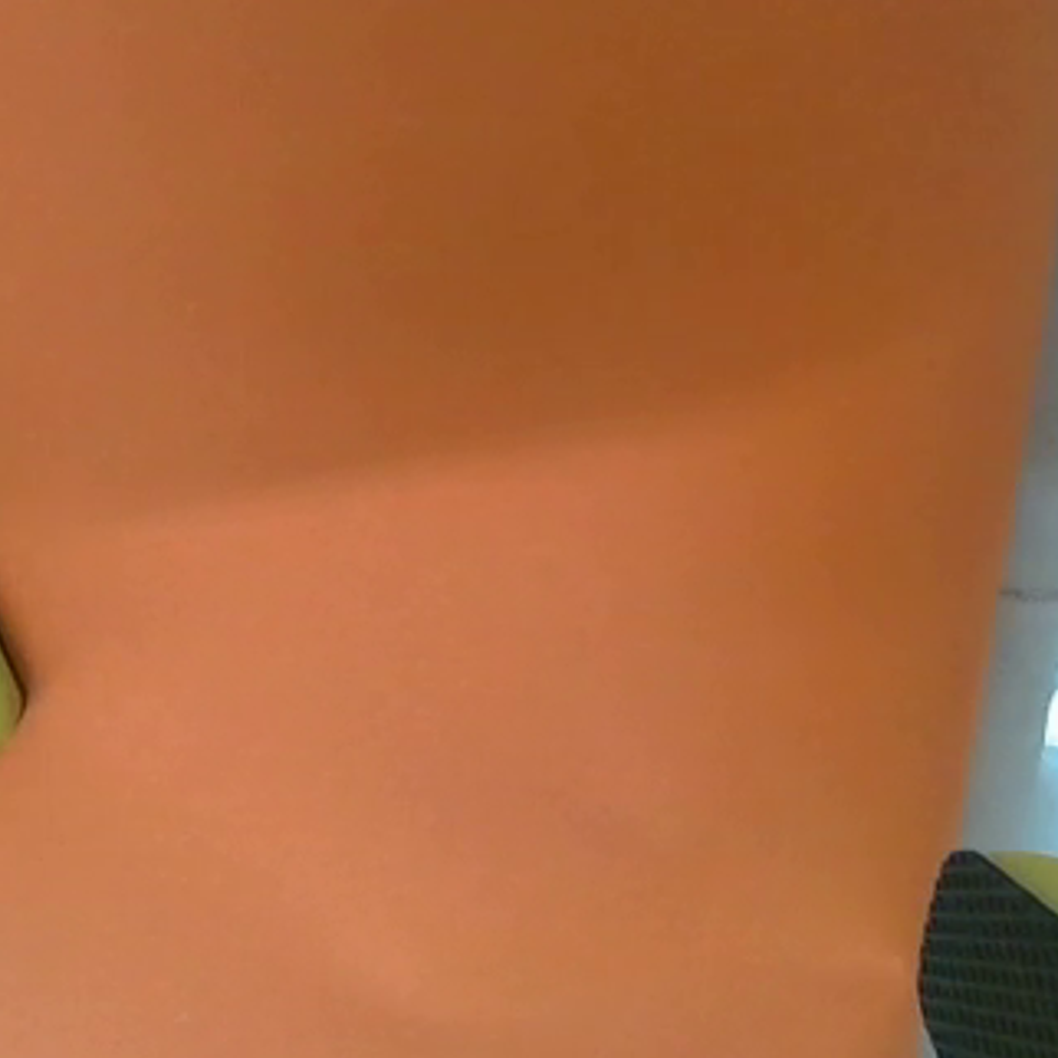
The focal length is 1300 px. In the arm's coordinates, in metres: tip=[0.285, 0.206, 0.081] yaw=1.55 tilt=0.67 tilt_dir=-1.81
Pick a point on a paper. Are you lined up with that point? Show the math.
Paper: at (451, 468)
Going straight down, the gripper lands at: (651, 687)
Error right in the image ≈ -0.016 m
Error up in the image ≈ 0.023 m
Image right, in the arm's axes = (cos(yaw), sin(yaw)) = (cos(1.55), sin(1.55)) = (0.021, 1.000)
Image up, in the arm's axes = (-sin(yaw), cos(yaw)) = (-1.000, 0.021)
Move = error right × image right + error up × image up = -0.016 × (0.021, 1.000) + 0.023 × (-1.000, 0.021) = (-0.023, -0.016) m
Goal = tip + move = (0.285, 0.206) + (-0.023, -0.016) = (0.262, 0.190) m
Length of the move = √((-0.023)² + (-0.016)²) = 0.028 m
Lined up (within 0.02 m)? 0.028 ≥ 0.02, so no
